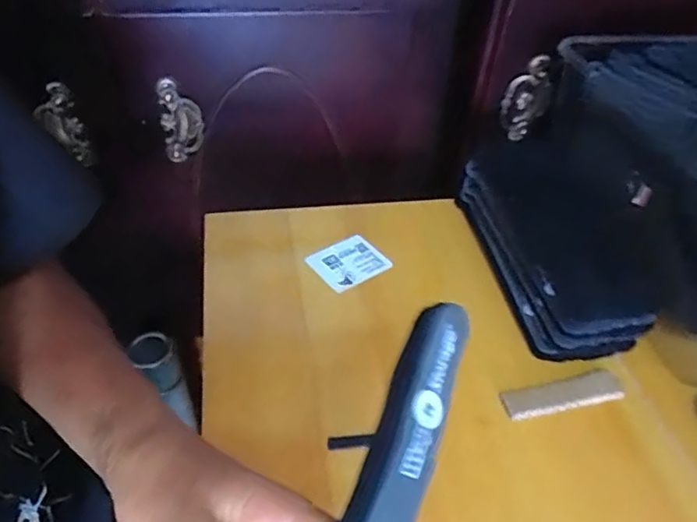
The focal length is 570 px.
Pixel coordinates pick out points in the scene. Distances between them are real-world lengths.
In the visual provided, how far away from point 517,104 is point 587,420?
0.352 meters

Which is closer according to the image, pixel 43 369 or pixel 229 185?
pixel 43 369

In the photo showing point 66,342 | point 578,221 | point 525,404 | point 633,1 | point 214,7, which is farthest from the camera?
point 633,1

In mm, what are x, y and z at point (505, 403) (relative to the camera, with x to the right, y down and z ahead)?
(105, 96, 379)

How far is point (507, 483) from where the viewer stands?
34.1 cm

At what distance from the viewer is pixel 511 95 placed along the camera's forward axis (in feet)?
1.932

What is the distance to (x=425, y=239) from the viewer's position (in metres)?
0.524

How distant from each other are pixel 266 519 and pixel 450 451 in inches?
7.04

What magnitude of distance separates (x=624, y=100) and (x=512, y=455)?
0.983 feet

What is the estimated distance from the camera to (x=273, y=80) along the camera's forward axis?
22.45 inches

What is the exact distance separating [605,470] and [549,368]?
79 mm

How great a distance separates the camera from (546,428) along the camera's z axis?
372mm

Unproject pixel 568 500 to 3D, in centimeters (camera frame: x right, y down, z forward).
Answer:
(13.2, 14.3, 33.9)

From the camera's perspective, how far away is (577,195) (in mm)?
443

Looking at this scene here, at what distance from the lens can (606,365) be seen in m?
0.409

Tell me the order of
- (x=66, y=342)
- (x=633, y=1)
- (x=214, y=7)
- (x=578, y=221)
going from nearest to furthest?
(x=66, y=342) → (x=578, y=221) → (x=214, y=7) → (x=633, y=1)

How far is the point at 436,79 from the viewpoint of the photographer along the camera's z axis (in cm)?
59.5

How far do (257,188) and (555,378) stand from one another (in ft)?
1.173

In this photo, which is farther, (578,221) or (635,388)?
(578,221)

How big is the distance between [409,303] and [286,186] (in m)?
0.221

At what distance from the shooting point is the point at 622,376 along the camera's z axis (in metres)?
0.399

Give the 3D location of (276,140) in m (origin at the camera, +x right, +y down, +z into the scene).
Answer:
(-0.076, -0.127, 0.597)

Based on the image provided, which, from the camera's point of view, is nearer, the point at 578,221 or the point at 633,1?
the point at 578,221
